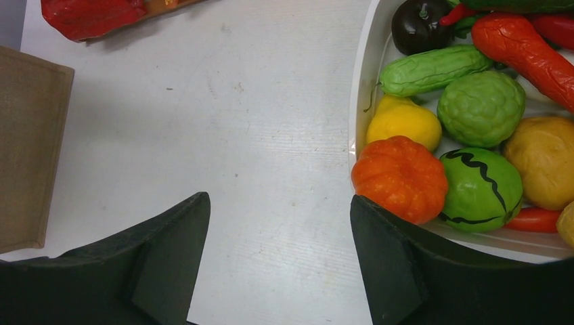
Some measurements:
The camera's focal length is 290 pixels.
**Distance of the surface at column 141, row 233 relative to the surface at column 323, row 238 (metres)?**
0.311 m

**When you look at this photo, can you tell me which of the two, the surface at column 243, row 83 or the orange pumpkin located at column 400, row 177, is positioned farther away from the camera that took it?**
the surface at column 243, row 83

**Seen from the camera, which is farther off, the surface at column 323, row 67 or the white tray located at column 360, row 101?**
the surface at column 323, row 67

